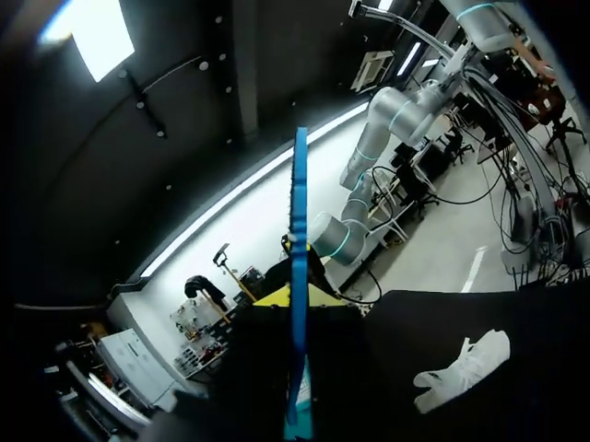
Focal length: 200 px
the depth at pixel (336,192)? Round it. 12 feet from the camera.
Please estimate how far pixel (188,178) lies from pixel (336,192). Round it. It comes to 9 feet.
Distance, pixel (162,184) to pixel (247,184)? Round it. I'd say 5 feet.
What distance separates pixel (183,318) from the camera? Round it. Approximately 9 feet.
